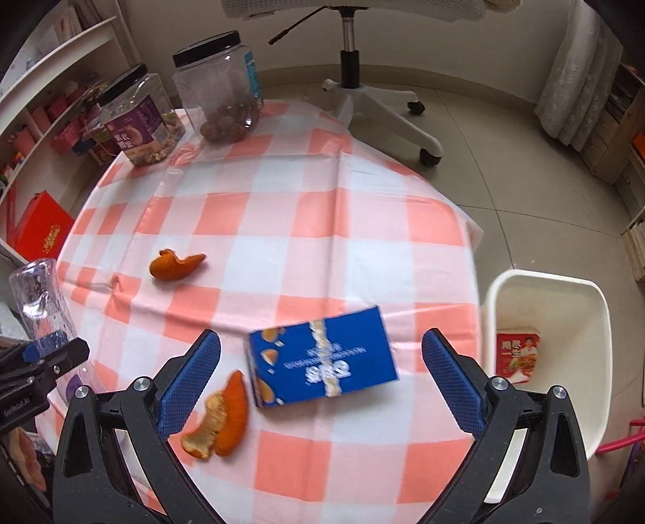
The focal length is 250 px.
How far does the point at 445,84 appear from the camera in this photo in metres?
0.837

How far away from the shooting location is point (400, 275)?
0.662 ft

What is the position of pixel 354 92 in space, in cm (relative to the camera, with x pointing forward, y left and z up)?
(55.5, -8.7, 46.5)

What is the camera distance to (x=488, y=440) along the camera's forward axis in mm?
41

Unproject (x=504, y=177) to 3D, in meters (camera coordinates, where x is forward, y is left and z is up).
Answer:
(0.597, -0.578, 0.274)

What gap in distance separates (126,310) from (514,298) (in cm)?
42.3

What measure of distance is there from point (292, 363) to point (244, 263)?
0.106 metres

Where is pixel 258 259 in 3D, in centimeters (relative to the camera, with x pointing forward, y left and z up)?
(22.1, 5.8, 0.4)

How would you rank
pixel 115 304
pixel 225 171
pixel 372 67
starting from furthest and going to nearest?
pixel 372 67
pixel 225 171
pixel 115 304

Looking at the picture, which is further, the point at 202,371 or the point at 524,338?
the point at 524,338

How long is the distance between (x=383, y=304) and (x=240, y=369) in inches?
4.98

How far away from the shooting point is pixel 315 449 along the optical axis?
145 millimetres

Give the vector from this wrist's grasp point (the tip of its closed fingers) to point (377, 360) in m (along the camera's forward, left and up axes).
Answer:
(0.024, -0.035, -0.028)

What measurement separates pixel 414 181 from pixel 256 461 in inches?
12.28

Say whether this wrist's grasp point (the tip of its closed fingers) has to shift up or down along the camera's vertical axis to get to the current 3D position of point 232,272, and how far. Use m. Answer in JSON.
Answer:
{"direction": "up", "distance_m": 0.028}

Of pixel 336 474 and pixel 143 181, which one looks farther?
pixel 143 181

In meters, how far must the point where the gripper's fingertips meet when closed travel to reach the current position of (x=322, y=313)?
0.063

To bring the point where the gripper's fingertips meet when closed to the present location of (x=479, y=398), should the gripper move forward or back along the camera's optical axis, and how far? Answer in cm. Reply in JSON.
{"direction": "back", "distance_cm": 7.0}

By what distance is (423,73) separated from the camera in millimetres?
821

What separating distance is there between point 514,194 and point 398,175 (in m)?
0.598

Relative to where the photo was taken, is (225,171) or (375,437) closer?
(375,437)

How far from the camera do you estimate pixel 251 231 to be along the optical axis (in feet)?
0.775

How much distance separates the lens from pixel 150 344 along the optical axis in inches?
7.47

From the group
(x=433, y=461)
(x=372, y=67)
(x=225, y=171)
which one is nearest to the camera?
(x=433, y=461)

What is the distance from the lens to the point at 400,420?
15.0 centimetres

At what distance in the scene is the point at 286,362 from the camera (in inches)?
6.20

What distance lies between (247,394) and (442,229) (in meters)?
0.226
